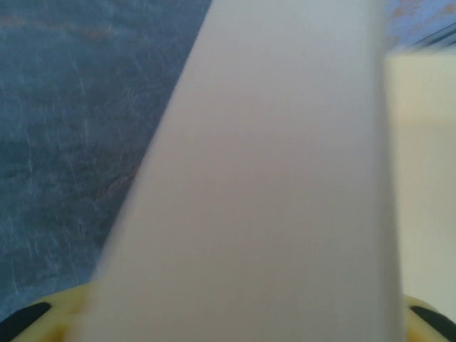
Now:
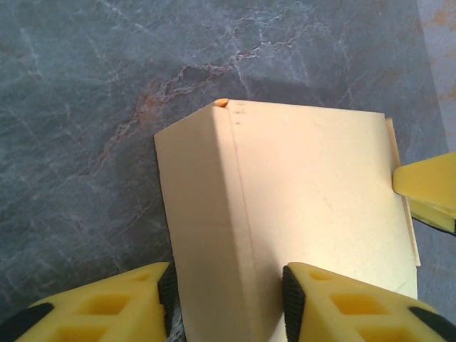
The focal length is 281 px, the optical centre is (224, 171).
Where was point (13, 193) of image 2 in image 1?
[53, 199]
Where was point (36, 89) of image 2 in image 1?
[82, 149]
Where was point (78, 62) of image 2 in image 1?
[108, 138]
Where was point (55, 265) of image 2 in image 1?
[60, 246]
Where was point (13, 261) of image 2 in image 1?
[40, 236]
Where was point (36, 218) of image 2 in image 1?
[59, 216]
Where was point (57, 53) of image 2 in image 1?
[98, 132]
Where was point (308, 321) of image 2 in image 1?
on the gripper
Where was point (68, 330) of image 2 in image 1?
on the gripper
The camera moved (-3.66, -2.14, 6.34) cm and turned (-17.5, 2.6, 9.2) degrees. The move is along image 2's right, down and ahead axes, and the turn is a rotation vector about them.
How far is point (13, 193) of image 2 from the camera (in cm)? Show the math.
In image 1: (53, 199)
Lens distortion: small
Without the rotation = (53, 199) rotated by (17.5, -2.6, -9.2) degrees = (35, 141)
Shift in y = 141 - 193 = -52 px
Pixels from centre = 141 - 171 = -30 px
Depth = (focal length * move down - pixels from centre * move ahead) / shift = (281 * (-2.14) - (-30) * 6.34) / (-52) = (-601.34 - (-190.2)) / (-52) = -411.14 / (-52) = 7.9 cm
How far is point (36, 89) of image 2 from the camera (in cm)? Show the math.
In image 1: (82, 149)
Lens distortion: small
Without the rotation = (82, 149) rotated by (17.5, -2.6, -9.2) degrees = (47, 83)
Shift in x = 47 - 36 = 11 px
Pixels from centre = 47 - 224 = -177 px
Depth = (focal length * move right - pixels from centre * move ahead) / shift = (281 * (-3.66) - (-177) * 6.34) / 11 = (-1028.46 - (-1122.18)) / 11 = 93.72 / 11 = 8.5 cm
